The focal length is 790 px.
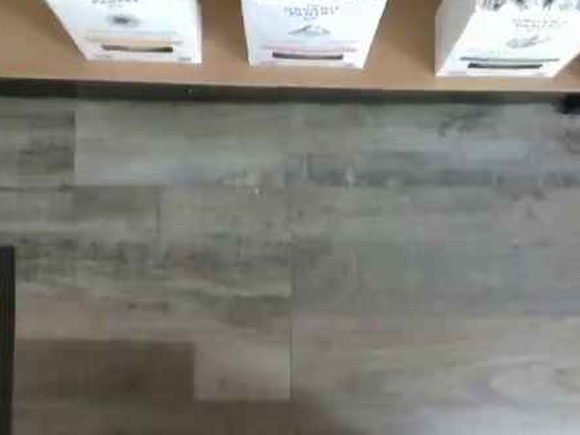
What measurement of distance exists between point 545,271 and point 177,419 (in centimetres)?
43.8

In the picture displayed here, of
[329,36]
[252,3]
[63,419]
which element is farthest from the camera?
[63,419]

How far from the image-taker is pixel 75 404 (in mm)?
856

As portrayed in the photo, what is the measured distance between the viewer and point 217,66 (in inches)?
32.91

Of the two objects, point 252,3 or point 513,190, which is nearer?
point 252,3

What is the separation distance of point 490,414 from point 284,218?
0.311m

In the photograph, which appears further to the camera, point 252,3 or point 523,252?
point 523,252

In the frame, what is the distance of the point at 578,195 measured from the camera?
2.936 feet

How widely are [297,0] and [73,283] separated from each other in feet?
1.349

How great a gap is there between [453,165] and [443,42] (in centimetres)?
15.6

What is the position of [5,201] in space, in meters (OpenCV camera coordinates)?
(-0.319, -0.018, 0.883)

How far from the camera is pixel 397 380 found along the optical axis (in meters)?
0.863

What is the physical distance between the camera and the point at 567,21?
0.678 metres

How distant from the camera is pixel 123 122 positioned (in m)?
0.896

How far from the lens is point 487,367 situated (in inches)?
34.15

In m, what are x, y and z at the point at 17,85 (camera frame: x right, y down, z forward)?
(-0.301, -0.145, 0.876)

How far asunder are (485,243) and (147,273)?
1.240 ft

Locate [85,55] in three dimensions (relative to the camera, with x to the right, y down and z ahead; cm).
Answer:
(-21.1, -16.6, 82.3)

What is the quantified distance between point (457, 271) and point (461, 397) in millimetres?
138

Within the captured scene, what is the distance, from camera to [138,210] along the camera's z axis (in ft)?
2.899

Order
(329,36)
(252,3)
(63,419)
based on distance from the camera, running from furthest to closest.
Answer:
(63,419)
(329,36)
(252,3)

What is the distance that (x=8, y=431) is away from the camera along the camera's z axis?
33.53 inches
